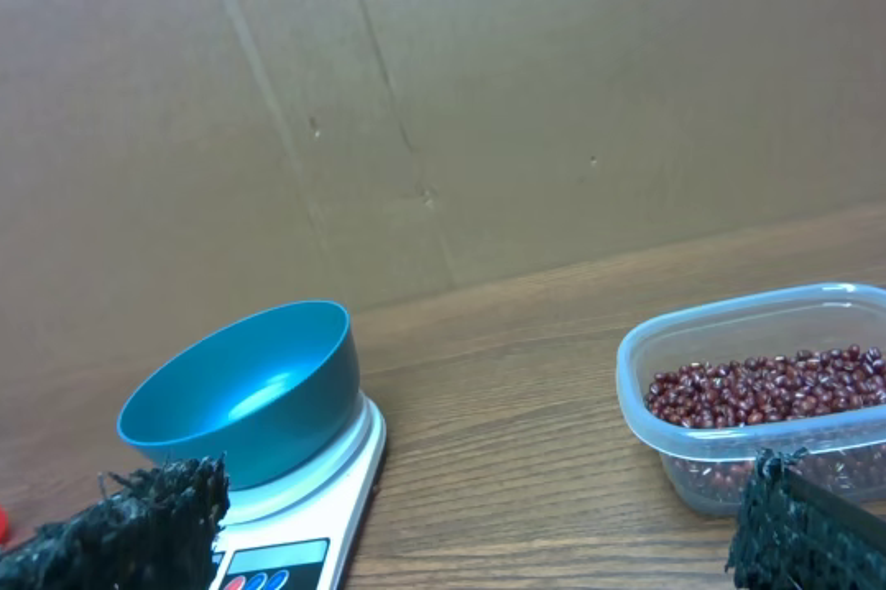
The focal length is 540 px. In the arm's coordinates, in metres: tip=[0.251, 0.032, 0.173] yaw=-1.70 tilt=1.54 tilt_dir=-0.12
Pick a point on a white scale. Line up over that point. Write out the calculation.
White scale: pixel (303, 533)
Spot straight below the gripper: below the image
Gap right in the image ≈ -0.167 m
Gap up in the image ≈ 0.157 m
Image right, in the arm's axes = (cos(yaw), sin(yaw)) = (cos(-1.70), sin(-1.70)) = (-0.129, -0.992)
Image up, in the arm's axes = (-sin(yaw), cos(yaw)) = (0.992, -0.129)
Move = gap right · image right + gap up · image up = -0.167 · (-0.129, -0.992) + 0.157 · (0.992, -0.129) = (0.177, 0.145) m
Goal = tip + move = (0.251, 0.032) + (0.177, 0.145) = (0.428, 0.177) m
Length of the move = √(0.177² + 0.145²) = 0.229 m
Lined up before moving (within 0.02 m)? 0.229 ≥ 0.02, so no
